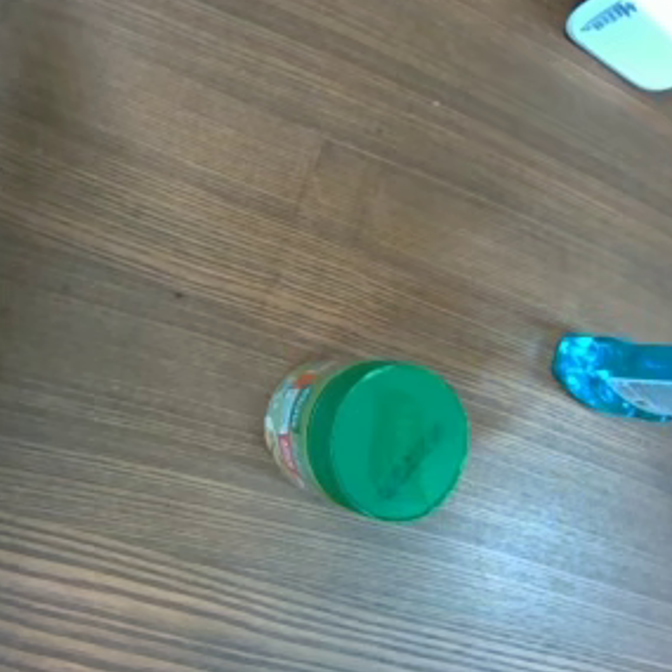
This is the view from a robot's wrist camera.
### how wide is the jar, more than 10 cm? (yes/no)
no

### please estimate depth for the jar
Measure in cm. Just the number.
31.0

### Figure out the length of the jar. Measure in cm. Just the number.
9.5

